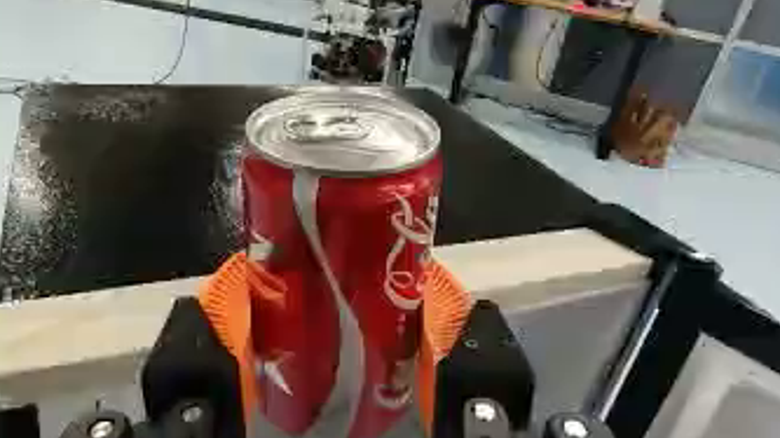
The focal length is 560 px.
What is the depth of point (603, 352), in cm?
46.2
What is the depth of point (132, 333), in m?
0.277
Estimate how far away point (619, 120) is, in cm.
309.0
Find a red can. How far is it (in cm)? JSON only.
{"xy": [338, 160], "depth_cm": 15.1}
